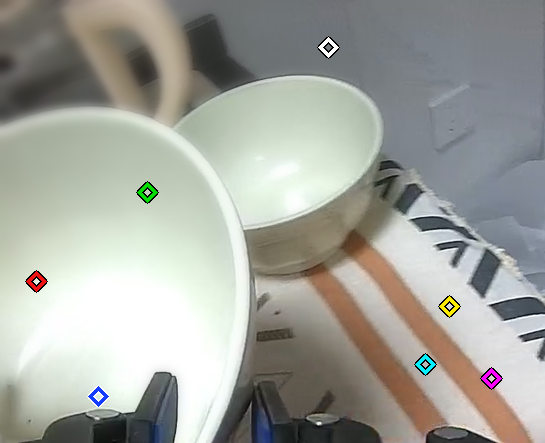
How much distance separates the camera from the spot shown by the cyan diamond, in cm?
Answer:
32.9 centimetres
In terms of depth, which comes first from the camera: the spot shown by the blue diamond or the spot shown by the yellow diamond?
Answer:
The spot shown by the blue diamond
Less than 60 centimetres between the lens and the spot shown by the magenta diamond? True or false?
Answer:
True
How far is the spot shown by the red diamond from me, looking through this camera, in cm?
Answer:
19.5 centimetres
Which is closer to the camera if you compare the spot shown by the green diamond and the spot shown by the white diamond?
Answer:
The spot shown by the green diamond
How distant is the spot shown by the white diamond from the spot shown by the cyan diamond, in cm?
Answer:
51.6 centimetres
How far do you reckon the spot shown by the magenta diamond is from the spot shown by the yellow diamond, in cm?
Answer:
5.5 centimetres
